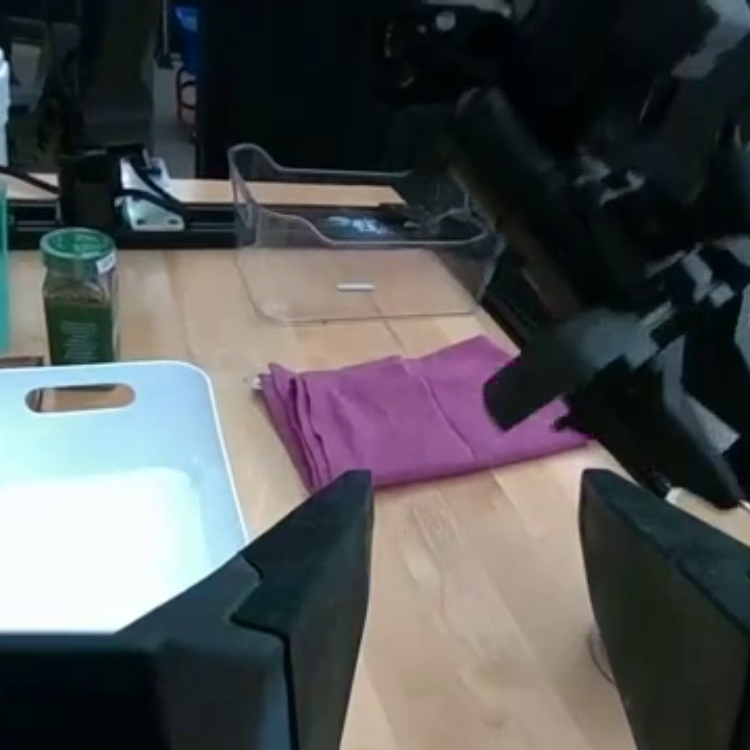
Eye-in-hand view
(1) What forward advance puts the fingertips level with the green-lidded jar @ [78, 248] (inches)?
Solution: 13.3 in in the pointing direction.
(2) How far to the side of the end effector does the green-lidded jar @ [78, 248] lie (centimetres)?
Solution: Approximately 22.2 cm left.
